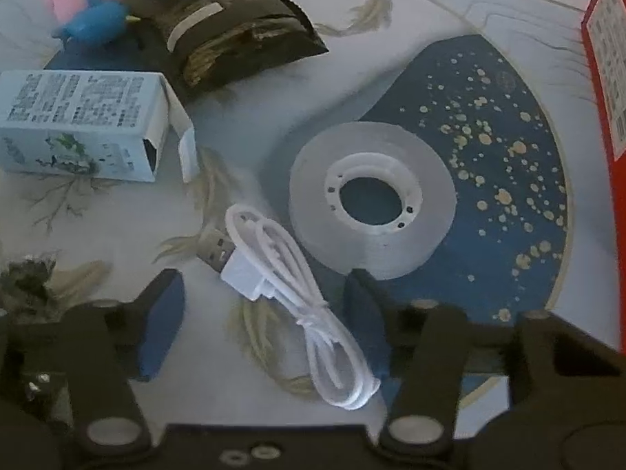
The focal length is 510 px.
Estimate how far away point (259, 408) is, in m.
0.14
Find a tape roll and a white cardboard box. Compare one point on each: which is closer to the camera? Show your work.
Tape roll: pixel (341, 154), depth ≈ 17.7 cm
White cardboard box: pixel (46, 123), depth ≈ 15.6 cm
Comparison: 15.6 < 17.7
Closer: white cardboard box
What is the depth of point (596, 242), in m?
0.17
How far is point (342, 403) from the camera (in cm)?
13.4
